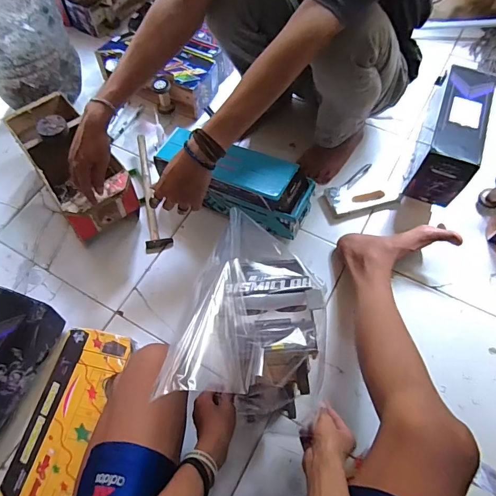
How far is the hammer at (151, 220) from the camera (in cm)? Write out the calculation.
Edge pixels: (142, 135), (151, 253)
Actual span across the line of sight ≈ 30.6 cm
Apparent span = √((151 − 142)² + (253 − 135)²) = 118 px
Focal length ≈ 380 px
Distance from the camera = focal length × actual span ÷ apparent span = 380 × 30.6 ÷ 118 = 98.5 cm
